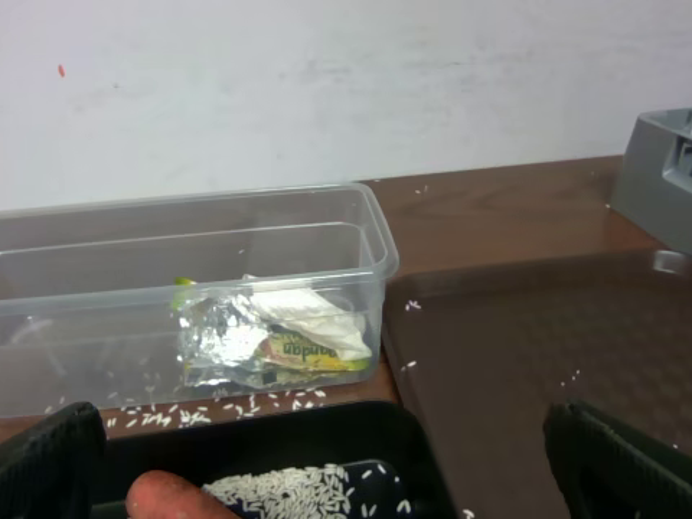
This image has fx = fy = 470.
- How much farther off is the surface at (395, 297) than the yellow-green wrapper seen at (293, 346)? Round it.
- Approx. 10 centimeters
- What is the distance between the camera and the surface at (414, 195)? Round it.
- Approx. 58 centimeters
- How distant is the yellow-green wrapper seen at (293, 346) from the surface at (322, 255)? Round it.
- Approx. 11 centimeters
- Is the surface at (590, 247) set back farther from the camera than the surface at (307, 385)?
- Yes
